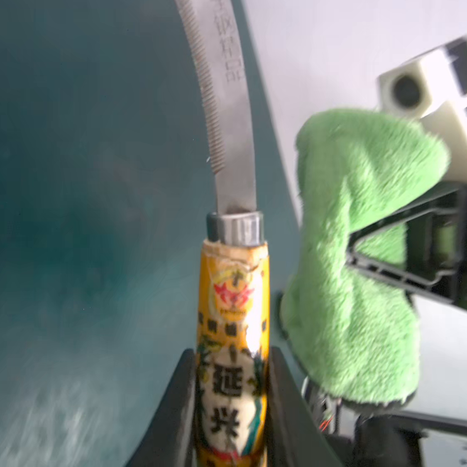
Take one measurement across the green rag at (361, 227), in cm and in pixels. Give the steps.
True size ~ 13.5 cm
Opposite edges: (338, 397), (378, 111)
Size in the image = sqrt((378 - 338)**2 + (397 - 111)**2) = 289 px
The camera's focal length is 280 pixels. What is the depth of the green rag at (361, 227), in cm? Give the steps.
Depth = focal length * true size / size in the image = 280 * 13.5 / 289 = 13.1 cm
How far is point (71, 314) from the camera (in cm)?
16.0
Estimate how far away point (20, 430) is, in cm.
13.2
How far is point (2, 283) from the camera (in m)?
0.135
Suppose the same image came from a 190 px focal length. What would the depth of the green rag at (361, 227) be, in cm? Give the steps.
Depth = focal length * true size / size in the image = 190 * 13.5 / 289 = 8.9 cm
